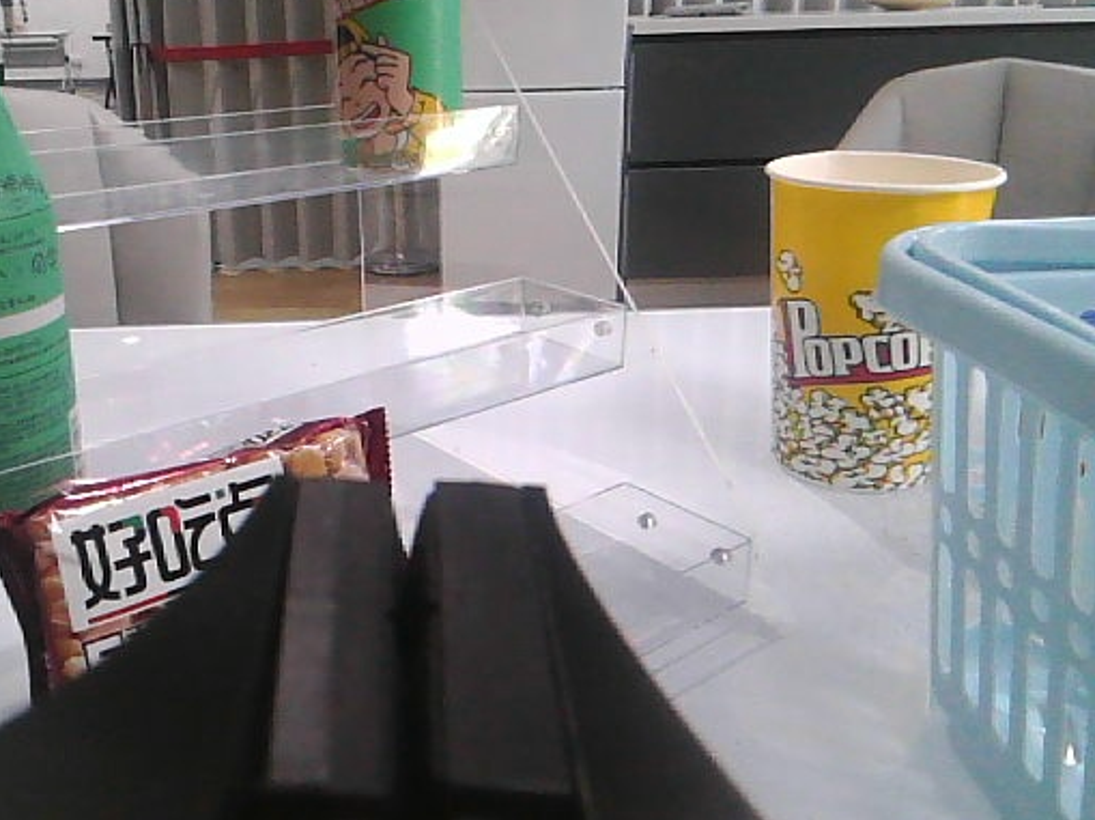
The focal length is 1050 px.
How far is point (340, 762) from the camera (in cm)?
7.2
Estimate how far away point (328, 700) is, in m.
0.078
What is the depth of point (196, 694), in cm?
7.4
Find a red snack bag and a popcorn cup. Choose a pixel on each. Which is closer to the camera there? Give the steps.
Red snack bag: pixel (95, 558), depth ≈ 32.7 cm
Popcorn cup: pixel (850, 369), depth ≈ 57.4 cm
Depths: 32.7 < 57.4
Closer: red snack bag
